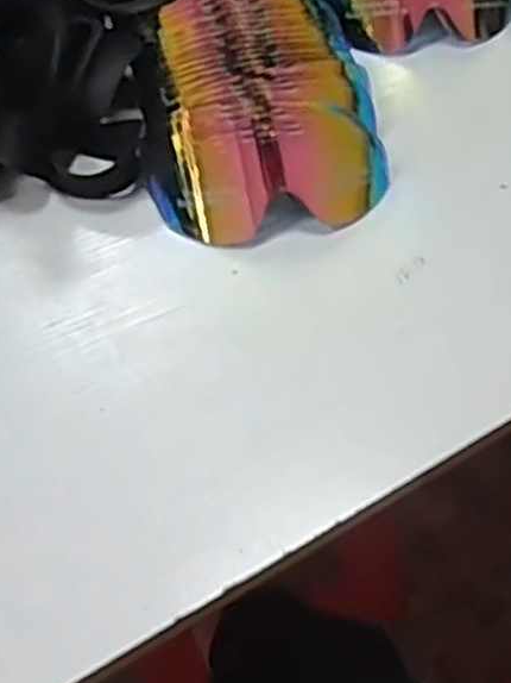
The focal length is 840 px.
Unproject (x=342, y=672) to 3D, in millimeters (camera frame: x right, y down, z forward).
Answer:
(58, 217, 537)

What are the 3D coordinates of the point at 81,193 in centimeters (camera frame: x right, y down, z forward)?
(-9.3, -8.1, 49.7)

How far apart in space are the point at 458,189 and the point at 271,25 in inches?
5.62

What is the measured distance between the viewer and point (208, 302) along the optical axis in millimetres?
455

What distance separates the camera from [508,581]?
3.562 feet

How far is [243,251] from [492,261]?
13.4cm

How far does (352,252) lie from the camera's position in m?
0.453

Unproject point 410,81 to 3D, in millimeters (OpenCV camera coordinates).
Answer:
(100, -163, 531)

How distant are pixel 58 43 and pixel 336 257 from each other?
0.200 m

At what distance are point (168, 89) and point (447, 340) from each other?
230 millimetres

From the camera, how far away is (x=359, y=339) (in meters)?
0.441

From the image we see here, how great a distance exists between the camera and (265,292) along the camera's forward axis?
452mm

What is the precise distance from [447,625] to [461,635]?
0.022 metres

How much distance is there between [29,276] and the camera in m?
0.474

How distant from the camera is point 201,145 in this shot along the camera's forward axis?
48.6 centimetres

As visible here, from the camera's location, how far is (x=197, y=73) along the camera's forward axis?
1.684ft

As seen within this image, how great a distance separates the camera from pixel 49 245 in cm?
48.4
